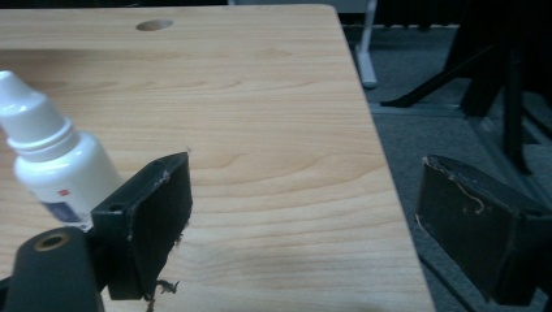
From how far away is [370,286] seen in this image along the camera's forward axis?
121 mm

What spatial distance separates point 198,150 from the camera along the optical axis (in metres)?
0.190

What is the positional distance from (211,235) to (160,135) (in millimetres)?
97

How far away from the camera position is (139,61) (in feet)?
0.978

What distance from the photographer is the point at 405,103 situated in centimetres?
112.8

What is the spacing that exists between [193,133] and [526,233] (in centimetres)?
18.6

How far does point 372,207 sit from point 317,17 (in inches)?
12.82

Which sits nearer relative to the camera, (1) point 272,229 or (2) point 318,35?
(1) point 272,229

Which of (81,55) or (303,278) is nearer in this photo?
(303,278)

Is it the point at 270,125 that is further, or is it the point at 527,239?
the point at 270,125

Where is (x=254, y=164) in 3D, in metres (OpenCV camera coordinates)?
(-0.013, 0.006, 0.179)

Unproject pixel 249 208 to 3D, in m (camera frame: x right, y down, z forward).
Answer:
(-0.014, 0.029, 0.153)

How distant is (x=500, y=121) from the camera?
1057mm

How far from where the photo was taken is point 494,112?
3.622 ft

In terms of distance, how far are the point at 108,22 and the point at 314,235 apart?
1.406 ft

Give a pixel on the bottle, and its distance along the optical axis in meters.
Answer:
(55, 161), 0.107 meters

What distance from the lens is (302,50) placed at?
0.308 m

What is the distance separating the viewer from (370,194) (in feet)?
0.520
